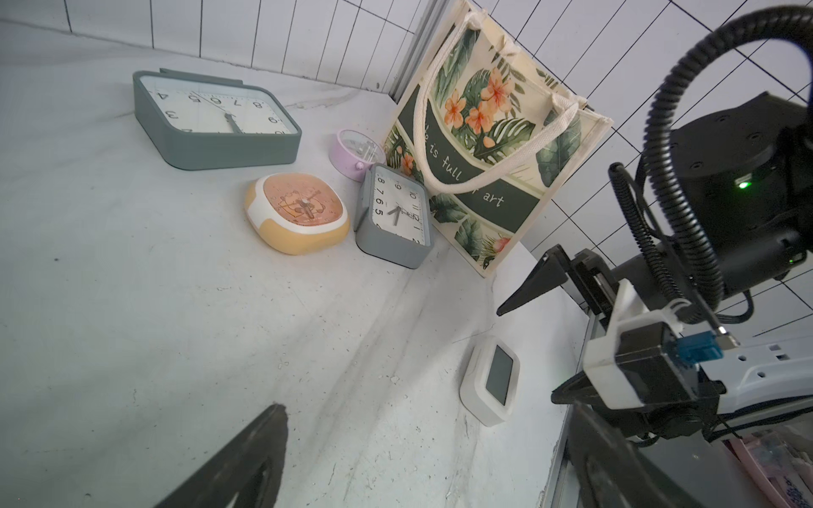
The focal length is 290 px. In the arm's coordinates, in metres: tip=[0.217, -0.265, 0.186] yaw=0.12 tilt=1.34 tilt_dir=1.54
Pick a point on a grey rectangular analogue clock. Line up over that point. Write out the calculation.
Grey rectangular analogue clock: pixel (393, 215)
Where the gripper would land: (291, 503)
Error right in the image ≈ 0.033 m
Error up in the image ≈ 0.280 m
Image right, in the arm's axes = (cos(yaw), sin(yaw)) = (cos(0.12), sin(0.12)) = (0.993, 0.120)
Image up, in the arm's axes = (-sin(yaw), cos(yaw)) = (-0.120, 0.993)
Move = error right × image right + error up × image up = 0.033 × (0.993, 0.120) + 0.280 × (-0.120, 0.993) = (-0.001, 0.282) m
New position = tip + move = (0.217, -0.265) + (-0.001, 0.282) = (0.216, 0.017) m
Length of the move = √((-0.001)² + 0.282²) = 0.282 m
Lined up before the move (within 0.02 m)? 0.282 ≥ 0.02, so no
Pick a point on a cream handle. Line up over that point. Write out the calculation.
Cream handle: pixel (461, 187)
Where the gripper would land: (291, 503)
Error right in the image ≈ 0.105 m
Error up in the image ≈ 0.321 m
Image right, in the arm's axes = (cos(yaw), sin(yaw)) = (cos(0.12), sin(0.12)) = (0.993, 0.120)
Image up, in the arm's axes = (-sin(yaw), cos(yaw)) = (-0.120, 0.993)
Move = error right × image right + error up × image up = 0.105 × (0.993, 0.120) + 0.321 × (-0.120, 0.993) = (0.066, 0.331) m
New position = tip + move = (0.217, -0.265) + (0.066, 0.331) = (0.283, 0.066) m
Length of the move = √(0.066² + 0.331²) = 0.338 m
Lined up before the move (within 0.02 m)? 0.338 ≥ 0.02, so no
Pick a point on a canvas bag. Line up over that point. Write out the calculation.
Canvas bag: pixel (484, 145)
Where the gripper would land: (291, 503)
Error right in the image ≈ 0.106 m
Error up in the image ≈ 0.347 m
Image right, in the arm's axes = (cos(yaw), sin(yaw)) = (cos(0.12), sin(0.12)) = (0.993, 0.120)
Image up, in the arm's axes = (-sin(yaw), cos(yaw)) = (-0.120, 0.993)
Move = error right × image right + error up × image up = 0.106 × (0.993, 0.120) + 0.347 × (-0.120, 0.993) = (0.064, 0.357) m
New position = tip + move = (0.217, -0.265) + (0.064, 0.357) = (0.281, 0.092) m
Length of the move = √(0.064² + 0.357²) = 0.363 m
Lined up before the move (within 0.02 m)? 0.363 ≥ 0.02, so no
